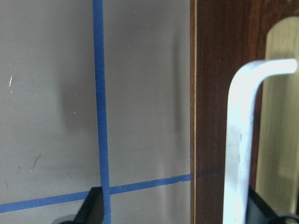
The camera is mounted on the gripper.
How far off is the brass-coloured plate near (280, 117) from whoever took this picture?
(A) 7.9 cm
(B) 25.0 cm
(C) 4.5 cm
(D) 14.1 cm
(D) 14.1 cm
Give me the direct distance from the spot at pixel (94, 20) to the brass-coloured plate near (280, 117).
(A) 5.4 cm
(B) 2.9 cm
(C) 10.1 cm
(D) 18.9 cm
(D) 18.9 cm
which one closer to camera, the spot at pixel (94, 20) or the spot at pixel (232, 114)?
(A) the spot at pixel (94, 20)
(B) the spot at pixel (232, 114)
(B) the spot at pixel (232, 114)
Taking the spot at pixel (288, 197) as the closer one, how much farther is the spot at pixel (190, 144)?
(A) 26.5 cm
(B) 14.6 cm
(B) 14.6 cm
